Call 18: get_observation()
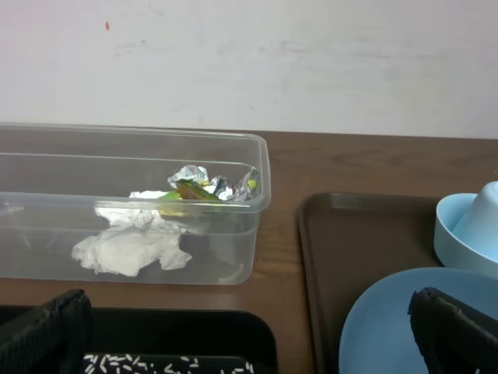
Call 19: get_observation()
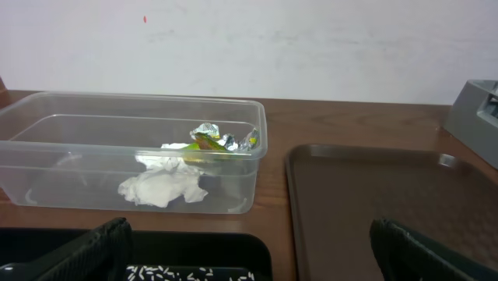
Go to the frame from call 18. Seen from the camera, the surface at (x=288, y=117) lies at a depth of 59.9 cm.
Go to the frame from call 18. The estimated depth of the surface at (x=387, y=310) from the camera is 25.2 cm.
